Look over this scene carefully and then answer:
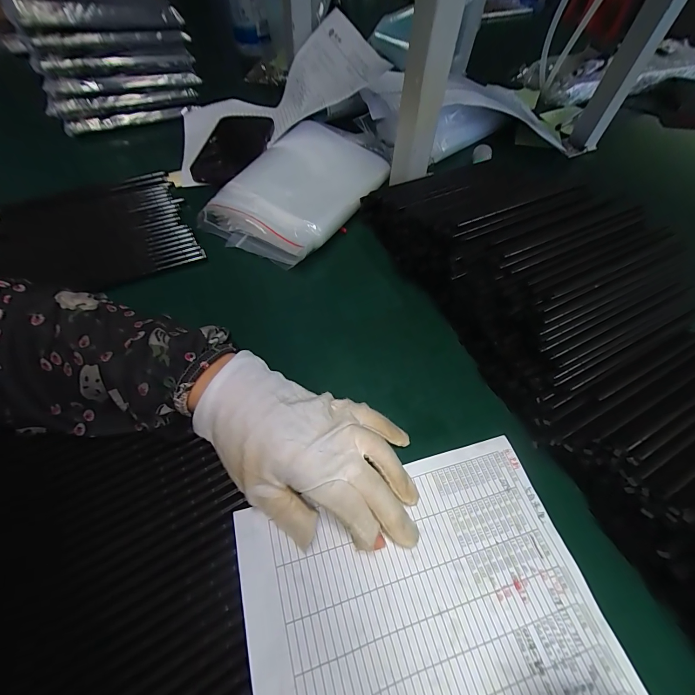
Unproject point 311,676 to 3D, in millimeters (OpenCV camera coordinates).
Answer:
(-19, 174, 184)

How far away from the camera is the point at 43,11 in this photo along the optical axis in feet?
1.301

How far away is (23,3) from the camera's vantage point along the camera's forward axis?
1.269ft

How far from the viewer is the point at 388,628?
203 mm

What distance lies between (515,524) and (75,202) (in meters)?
0.536

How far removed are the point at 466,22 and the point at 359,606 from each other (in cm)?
85.8

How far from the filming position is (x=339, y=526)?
0.757ft

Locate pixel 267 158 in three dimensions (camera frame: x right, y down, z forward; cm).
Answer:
(-9.5, -22.4, 41.2)

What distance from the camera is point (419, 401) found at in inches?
11.48

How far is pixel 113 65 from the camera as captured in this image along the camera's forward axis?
0.472m

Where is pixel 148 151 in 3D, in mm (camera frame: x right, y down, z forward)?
(-306, -303, 535)

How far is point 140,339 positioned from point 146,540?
125 millimetres

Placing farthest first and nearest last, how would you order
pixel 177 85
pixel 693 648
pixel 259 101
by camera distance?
pixel 259 101 → pixel 177 85 → pixel 693 648

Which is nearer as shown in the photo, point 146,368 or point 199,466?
point 146,368

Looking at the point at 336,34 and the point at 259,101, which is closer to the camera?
the point at 336,34

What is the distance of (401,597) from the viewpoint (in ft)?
0.698

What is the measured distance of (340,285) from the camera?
0.356 m

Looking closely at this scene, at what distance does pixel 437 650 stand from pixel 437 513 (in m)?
0.073

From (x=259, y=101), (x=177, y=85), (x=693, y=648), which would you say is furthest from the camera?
(x=259, y=101)

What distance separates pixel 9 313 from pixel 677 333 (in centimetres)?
49.8

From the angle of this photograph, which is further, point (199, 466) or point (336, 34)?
point (336, 34)

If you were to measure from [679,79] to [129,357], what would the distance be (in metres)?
1.042

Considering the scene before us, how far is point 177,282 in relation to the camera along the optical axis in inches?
13.94
